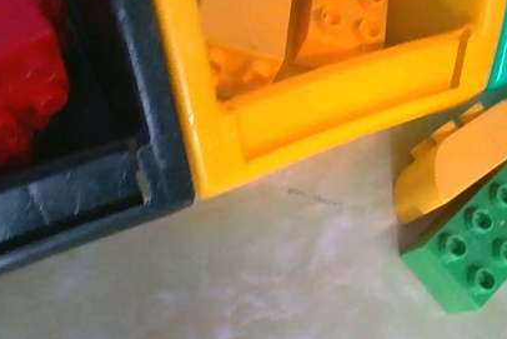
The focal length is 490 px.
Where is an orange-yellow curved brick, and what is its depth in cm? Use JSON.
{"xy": [473, 155], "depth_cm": 17.8}
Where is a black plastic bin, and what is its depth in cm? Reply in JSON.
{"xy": [13, 224], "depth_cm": 13.2}
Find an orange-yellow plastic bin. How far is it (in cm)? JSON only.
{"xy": [336, 93], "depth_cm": 15.9}
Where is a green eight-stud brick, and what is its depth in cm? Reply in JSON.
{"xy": [492, 237], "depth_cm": 18.5}
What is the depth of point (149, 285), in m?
0.176
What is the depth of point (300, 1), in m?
0.206
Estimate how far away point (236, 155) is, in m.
0.148
